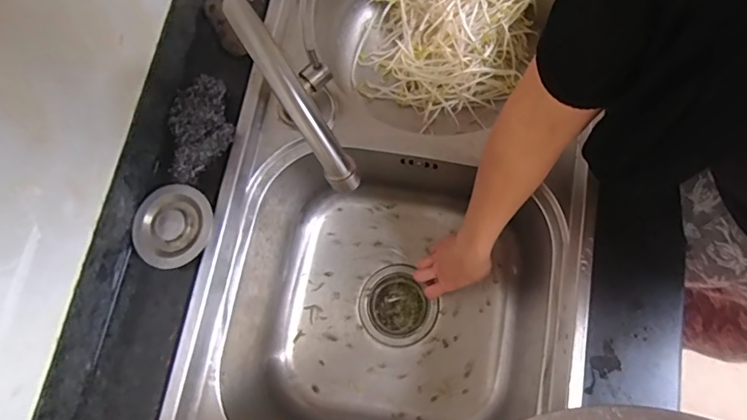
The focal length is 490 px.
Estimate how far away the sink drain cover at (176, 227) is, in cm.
50.7
